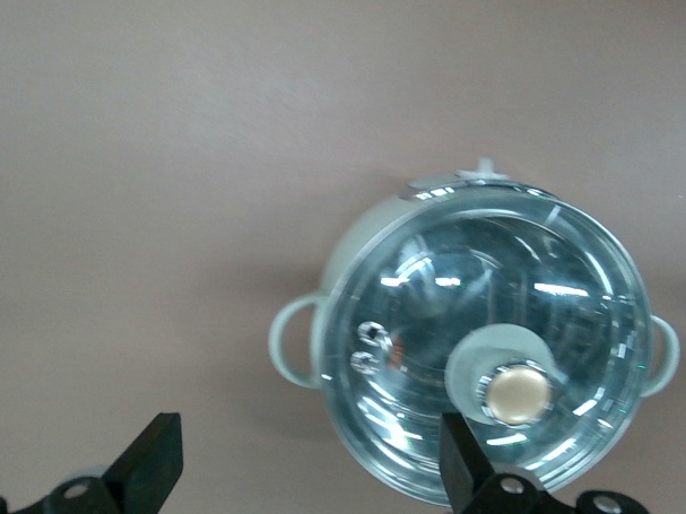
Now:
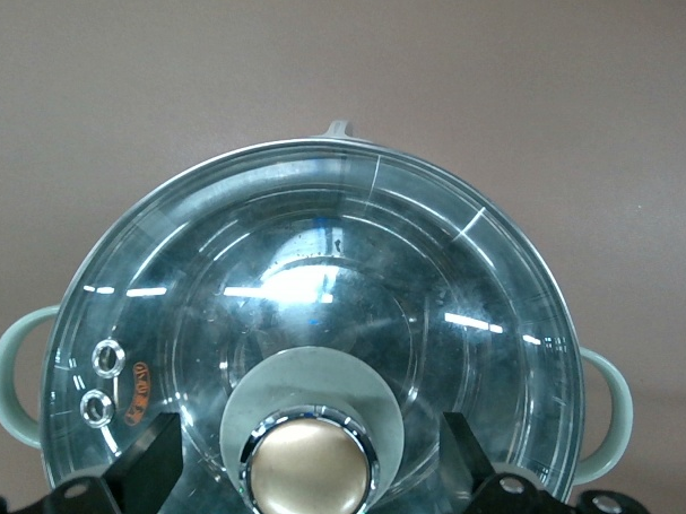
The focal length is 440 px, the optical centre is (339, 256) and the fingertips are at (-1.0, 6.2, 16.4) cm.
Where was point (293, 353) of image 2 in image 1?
[490, 327]
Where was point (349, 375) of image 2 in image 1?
[524, 338]
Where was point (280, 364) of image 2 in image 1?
[484, 334]
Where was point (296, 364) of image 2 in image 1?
[494, 334]
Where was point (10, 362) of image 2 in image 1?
[282, 339]
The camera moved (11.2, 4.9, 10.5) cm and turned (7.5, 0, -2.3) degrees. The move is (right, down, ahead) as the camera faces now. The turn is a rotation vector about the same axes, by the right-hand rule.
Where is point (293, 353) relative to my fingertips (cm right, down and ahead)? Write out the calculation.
In image 1: (490, 327)
Lens distortion: small
Without the rotation = (490, 327) rotated by (-7.5, 0, 2.3) degrees = (491, 394)
Disparity in x = 491 - 293 = 198 px
Pixels from centre = 491 - 339 = 152 px
Depth = (focal length * move right - pixels from centre * move ahead) / disparity = (440 * 11.2 - 152 * 10.5) / 198 = (4928 - 1596) / 198 = 3332 / 198 = 16.8 cm
Right of the camera = (x - centre x) * depth / focal length = (293 - 339) * 16.8 / 440 = -1.8 cm
Down from the camera = (y - centre y) * depth / focal length = (353 - 256) * 16.8 / 440 = 3.7 cm
From the fingertips = (right, down, depth) - fingertips = (-1.8, 3.7, 16.8) - (-1.0, 6.2, 16.4) = (-0.8, -2.5, 0.4) cm
Would the fingertips close on that exact spot? no
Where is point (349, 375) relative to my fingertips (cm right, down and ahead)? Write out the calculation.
In image 1: (524, 338)
Lens distortion: small
Without the rotation = (524, 338) rotated by (-7.5, 0, 2.3) degrees = (526, 407)
Disparity in x = 526 - 349 = 177 px
Pixels from centre = 526 - 339 = 187 px
Depth = (focal length * move right - pixels from centre * move ahead) / disparity = (440 * 11.2 - 187 * 10.5) / 177 = (4928 - 1963.5) / 177 = 2964.5 / 177 = 16.7 cm
Right of the camera = (x - centre x) * depth / focal length = (349 - 339) * 16.7 / 440 = 0.4 cm
Down from the camera = (y - centre y) * depth / focal length = (375 - 256) * 16.7 / 440 = 4.5 cm
From the fingertips = (right, down, depth) - fingertips = (0.4, 4.5, 16.7) - (-1.0, 6.2, 16.4) = (1.4, -1.7, 0.3) cm
Would the fingertips close on that exact spot? maybe
